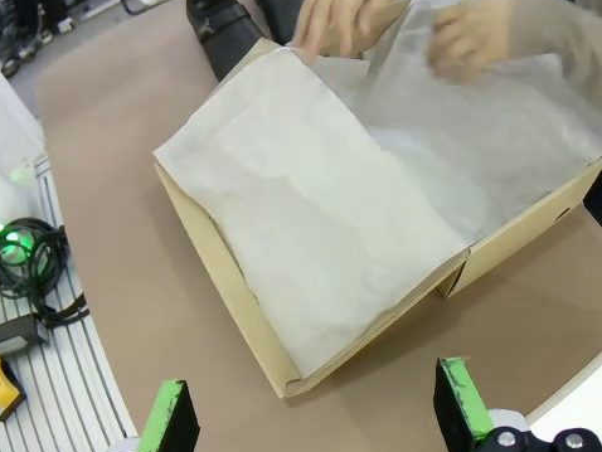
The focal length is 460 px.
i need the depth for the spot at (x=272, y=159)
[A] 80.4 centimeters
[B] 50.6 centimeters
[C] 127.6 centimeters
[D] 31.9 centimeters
[B]
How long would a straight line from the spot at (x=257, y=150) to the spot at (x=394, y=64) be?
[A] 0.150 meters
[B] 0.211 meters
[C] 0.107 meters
[B]
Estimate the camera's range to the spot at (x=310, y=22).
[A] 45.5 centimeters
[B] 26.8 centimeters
[A]
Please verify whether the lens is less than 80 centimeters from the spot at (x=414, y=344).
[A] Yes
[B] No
[A]
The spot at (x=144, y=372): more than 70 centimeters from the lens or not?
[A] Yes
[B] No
[B]
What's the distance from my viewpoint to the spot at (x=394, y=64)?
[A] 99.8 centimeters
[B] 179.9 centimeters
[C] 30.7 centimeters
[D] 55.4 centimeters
[D]
